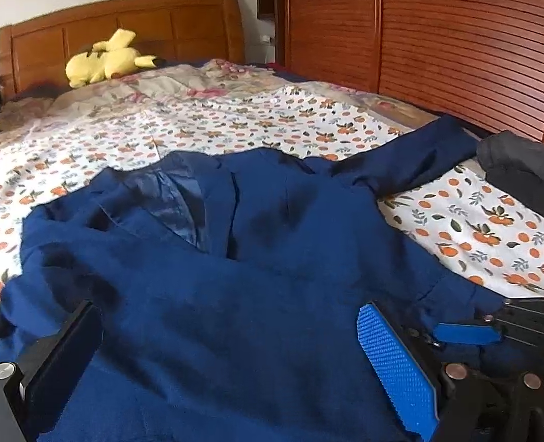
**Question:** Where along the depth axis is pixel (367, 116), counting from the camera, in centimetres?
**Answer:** 72.8 centimetres.

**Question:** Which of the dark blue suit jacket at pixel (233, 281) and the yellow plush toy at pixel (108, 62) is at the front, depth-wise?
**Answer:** The dark blue suit jacket.

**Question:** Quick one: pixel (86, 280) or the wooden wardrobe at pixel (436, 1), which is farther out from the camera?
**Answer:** The wooden wardrobe at pixel (436, 1).

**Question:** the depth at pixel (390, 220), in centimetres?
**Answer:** 41.8 centimetres.

